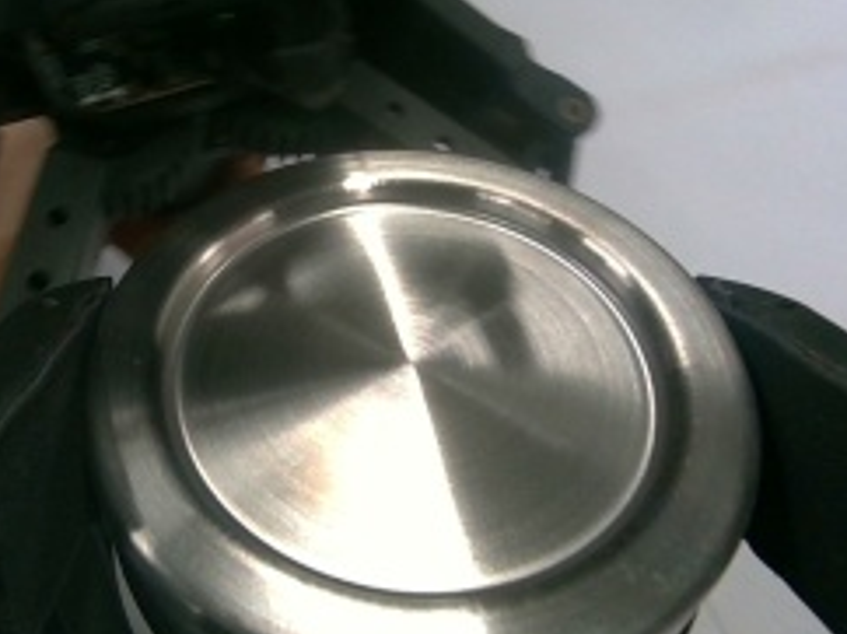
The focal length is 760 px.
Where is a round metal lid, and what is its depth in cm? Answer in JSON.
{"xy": [428, 422], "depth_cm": 7.4}
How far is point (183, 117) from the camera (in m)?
0.116
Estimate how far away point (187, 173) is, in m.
0.120
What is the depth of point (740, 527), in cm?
6.8
